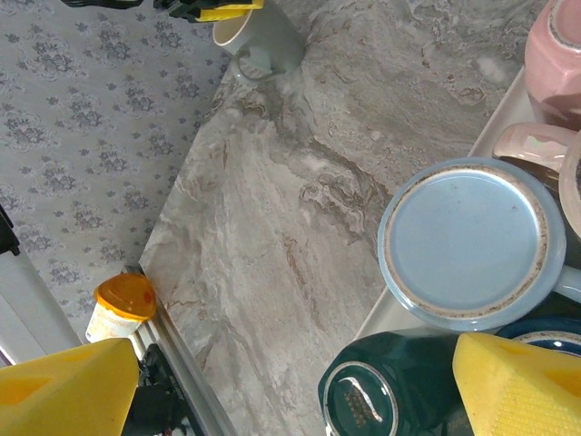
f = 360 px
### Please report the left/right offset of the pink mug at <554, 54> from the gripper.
right by 12.6 cm

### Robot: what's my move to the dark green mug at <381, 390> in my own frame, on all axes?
right by 4.6 cm, then down by 8.8 cm, then forward by 5.9 cm

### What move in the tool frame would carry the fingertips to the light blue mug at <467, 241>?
right by 10.0 cm, then down by 2.6 cm, then forward by 10.7 cm

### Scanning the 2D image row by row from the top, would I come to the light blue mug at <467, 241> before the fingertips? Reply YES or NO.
YES

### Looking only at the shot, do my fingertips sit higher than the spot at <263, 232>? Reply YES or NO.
NO

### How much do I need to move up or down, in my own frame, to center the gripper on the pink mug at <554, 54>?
up by 7.1 cm

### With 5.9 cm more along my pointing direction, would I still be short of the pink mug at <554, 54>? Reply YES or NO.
YES

